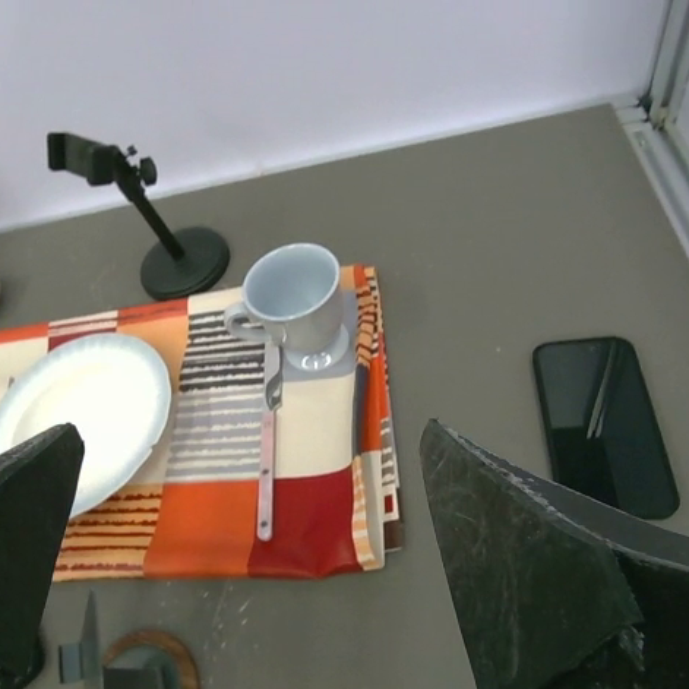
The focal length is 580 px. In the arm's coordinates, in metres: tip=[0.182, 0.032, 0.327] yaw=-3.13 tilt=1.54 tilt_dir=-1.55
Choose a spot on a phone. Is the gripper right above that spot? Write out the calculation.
Phone: at (607, 452)
Where the gripper would land: (397, 662)
Offset right in the image ≈ 0.172 m
Offset up in the image ≈ 0.126 m
Image right, in the arm's axes = (cos(yaw), sin(yaw)) = (cos(-3.13), sin(-3.13)) = (-1.000, -0.012)
Image up, in the arm's axes = (-sin(yaw), cos(yaw)) = (0.012, -1.000)
Move = offset right × image right + offset up × image up = 0.172 × (-1.000, -0.012) + 0.126 × (0.012, -1.000) = (-0.170, -0.128) m
Goal = tip + move = (0.182, 0.032) + (-0.170, -0.128) = (0.012, -0.096) m
Length of the move = √((-0.170)² + (-0.128)²) = 0.213 m
Lined up (within 0.02 m)? 0.213 ≥ 0.02, so no
